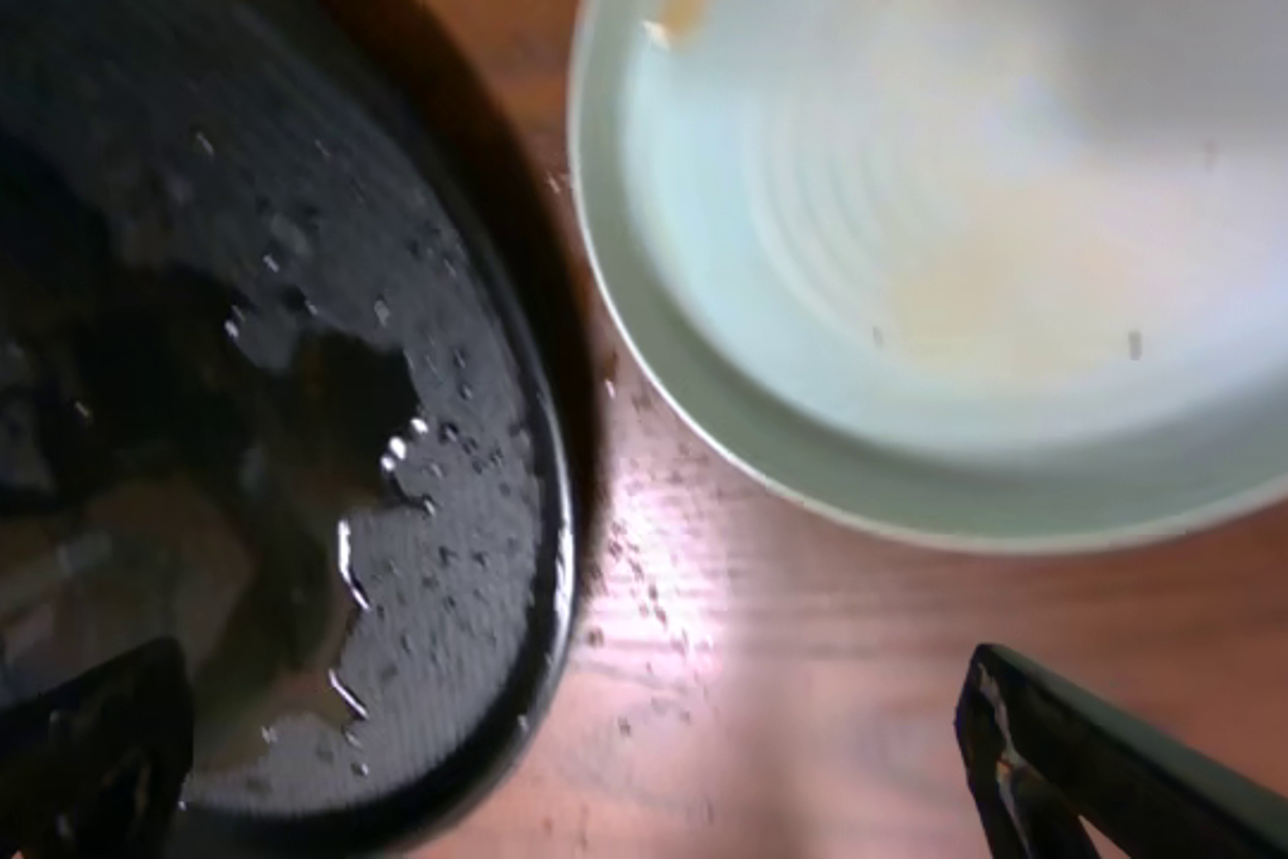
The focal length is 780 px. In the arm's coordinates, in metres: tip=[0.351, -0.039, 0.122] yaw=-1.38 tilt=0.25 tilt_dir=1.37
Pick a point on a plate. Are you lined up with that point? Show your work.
Plate: at (957, 266)
Spot straight below the gripper: (670, 425)
Gap right in the picture ≈ 0.066 m
Gap up in the picture ≈ 0.040 m
Picture right, in the arm's axes = (cos(yaw), sin(yaw)) = (cos(-1.38), sin(-1.38)) = (0.190, -0.982)
Picture up, in the arm's axes = (-sin(yaw), cos(yaw)) = (0.982, 0.190)
Move = gap right × picture right + gap up × picture up = 0.066 × (0.190, -0.982) + 0.040 × (0.982, 0.190) = (0.052, -0.057) m
Target = tip + move = (0.351, -0.039) + (0.052, -0.057) = (0.403, -0.096) m
Length of the move = √(0.052² + (-0.057)²) = 0.077 m
Lined up (within 0.02 m)? 0.077 ≥ 0.02, so no
